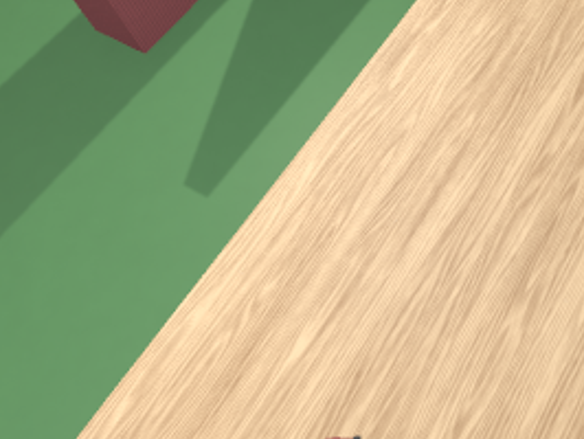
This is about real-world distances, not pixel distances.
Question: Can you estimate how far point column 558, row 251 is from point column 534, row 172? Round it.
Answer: 7 cm.

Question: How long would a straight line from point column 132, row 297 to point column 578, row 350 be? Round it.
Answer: 125 cm.

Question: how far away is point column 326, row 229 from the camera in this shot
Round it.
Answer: 53 cm.

